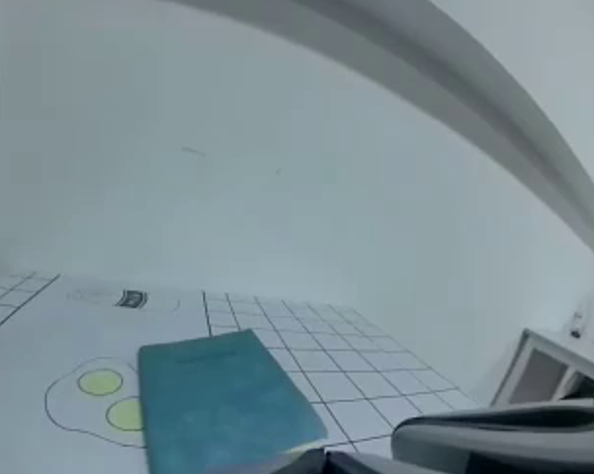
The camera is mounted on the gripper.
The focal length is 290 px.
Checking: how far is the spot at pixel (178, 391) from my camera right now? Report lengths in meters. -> The spot at pixel (178, 391) sits about 0.257 meters away.
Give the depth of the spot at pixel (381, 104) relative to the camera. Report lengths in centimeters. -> The spot at pixel (381, 104) sits about 71.4 centimeters away.
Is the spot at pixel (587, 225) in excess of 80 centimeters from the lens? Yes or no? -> yes
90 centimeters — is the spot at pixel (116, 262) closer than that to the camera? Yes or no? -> yes
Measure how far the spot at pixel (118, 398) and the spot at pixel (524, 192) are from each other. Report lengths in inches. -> They're about 52.8 inches apart.
